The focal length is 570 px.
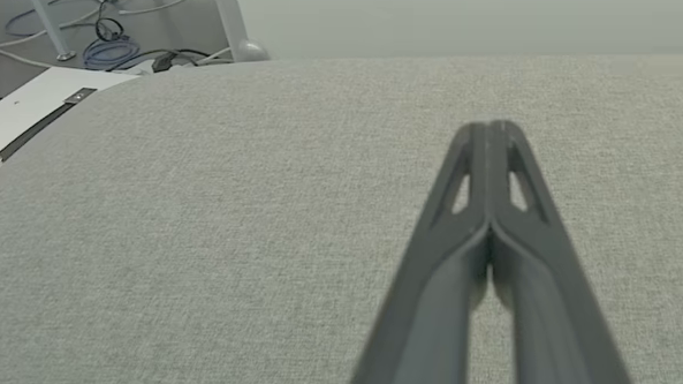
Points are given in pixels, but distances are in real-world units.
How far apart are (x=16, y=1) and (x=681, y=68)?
5.985 feet

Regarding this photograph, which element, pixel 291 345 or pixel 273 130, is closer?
pixel 291 345

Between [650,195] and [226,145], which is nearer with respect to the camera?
[650,195]

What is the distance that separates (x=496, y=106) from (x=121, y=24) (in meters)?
1.359

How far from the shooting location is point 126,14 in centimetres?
155.0

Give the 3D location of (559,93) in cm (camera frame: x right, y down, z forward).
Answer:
(15.3, -6.8, 37.5)

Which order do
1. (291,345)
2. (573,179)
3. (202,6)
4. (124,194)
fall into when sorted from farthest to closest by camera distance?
1. (202,6)
2. (124,194)
3. (573,179)
4. (291,345)

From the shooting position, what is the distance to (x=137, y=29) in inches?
58.03

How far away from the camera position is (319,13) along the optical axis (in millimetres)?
714

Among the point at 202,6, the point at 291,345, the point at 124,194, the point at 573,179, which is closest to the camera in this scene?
the point at 291,345

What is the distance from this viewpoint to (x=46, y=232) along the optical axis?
0.373 meters

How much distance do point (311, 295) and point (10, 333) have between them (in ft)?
0.483

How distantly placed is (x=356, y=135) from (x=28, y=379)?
0.205 meters

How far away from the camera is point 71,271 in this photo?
0.342 m

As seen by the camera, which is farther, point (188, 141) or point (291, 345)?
point (188, 141)

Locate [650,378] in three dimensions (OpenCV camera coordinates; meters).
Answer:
(0.126, 0.078, 0.222)

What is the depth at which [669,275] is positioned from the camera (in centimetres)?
25.0

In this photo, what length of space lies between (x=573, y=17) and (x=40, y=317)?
0.582m

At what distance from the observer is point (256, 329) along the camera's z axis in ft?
0.932

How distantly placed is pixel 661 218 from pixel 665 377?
88 mm

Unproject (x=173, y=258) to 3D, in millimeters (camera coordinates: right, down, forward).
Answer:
(-86, 33, 331)

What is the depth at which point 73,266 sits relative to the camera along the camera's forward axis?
34.5 cm

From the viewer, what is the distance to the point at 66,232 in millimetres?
370
